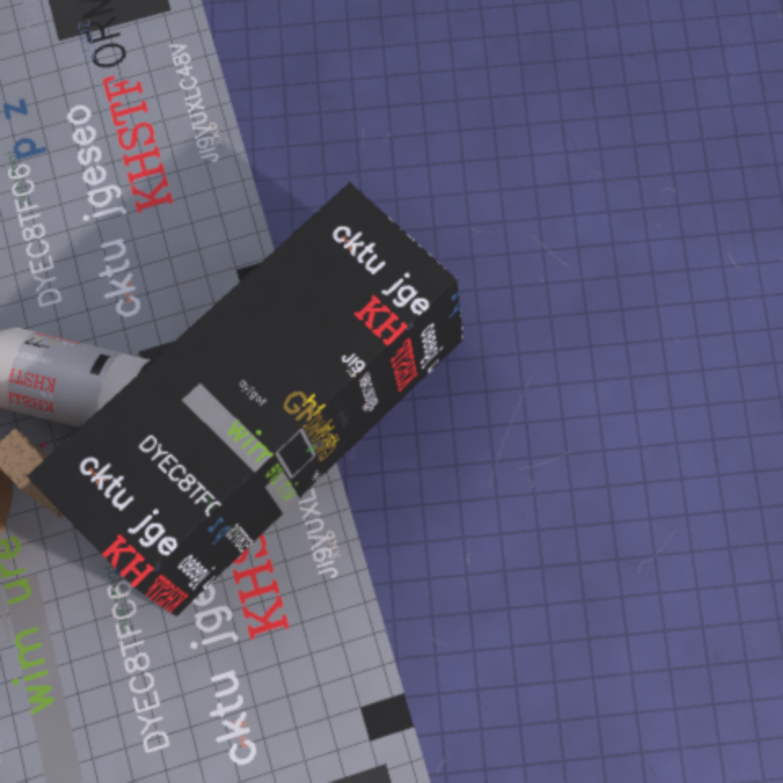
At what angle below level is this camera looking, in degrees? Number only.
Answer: 72
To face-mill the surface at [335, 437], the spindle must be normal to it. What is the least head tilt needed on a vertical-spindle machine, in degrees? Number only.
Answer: 90
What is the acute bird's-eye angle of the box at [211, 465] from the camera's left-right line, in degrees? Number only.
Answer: 45
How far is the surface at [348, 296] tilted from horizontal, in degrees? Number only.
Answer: 0
